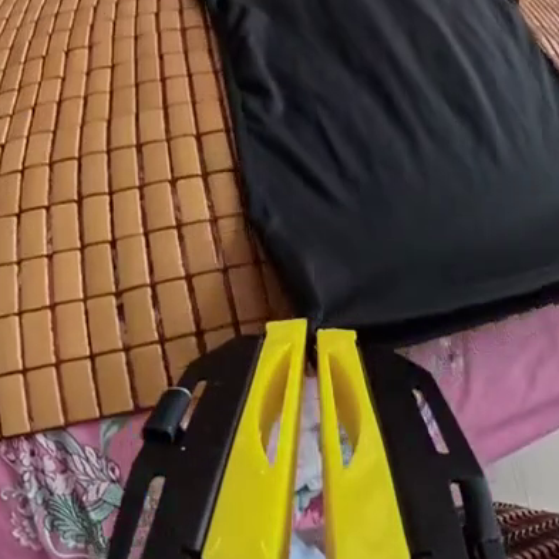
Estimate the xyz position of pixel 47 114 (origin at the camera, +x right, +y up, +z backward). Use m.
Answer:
(-0.220, 0.158, -0.333)

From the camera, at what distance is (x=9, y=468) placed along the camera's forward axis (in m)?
0.226

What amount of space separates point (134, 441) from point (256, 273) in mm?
144

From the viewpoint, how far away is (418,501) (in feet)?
0.211

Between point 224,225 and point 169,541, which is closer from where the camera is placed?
point 169,541

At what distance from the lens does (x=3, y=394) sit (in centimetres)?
23.8

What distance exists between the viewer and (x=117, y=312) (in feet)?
0.894

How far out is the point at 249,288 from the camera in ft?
0.936

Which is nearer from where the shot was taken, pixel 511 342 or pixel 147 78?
pixel 511 342

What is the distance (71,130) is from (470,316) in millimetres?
374

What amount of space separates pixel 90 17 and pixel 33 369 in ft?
1.315

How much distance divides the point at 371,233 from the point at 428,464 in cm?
25.4

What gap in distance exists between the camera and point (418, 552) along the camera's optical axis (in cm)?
5.5

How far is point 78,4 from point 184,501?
567 millimetres

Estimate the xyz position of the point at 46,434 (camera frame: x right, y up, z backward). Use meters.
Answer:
(-0.162, -0.100, -0.237)

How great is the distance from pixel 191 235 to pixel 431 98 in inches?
11.04

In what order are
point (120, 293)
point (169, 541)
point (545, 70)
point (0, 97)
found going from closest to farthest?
1. point (169, 541)
2. point (120, 293)
3. point (0, 97)
4. point (545, 70)

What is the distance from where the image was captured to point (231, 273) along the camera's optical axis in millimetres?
288

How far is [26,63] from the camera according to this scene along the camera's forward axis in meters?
0.362

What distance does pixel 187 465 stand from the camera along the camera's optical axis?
7.4 centimetres

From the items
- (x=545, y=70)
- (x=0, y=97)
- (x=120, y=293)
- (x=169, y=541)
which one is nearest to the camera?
(x=169, y=541)

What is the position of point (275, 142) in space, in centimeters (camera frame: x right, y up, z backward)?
(-0.5, 11.6, -33.3)
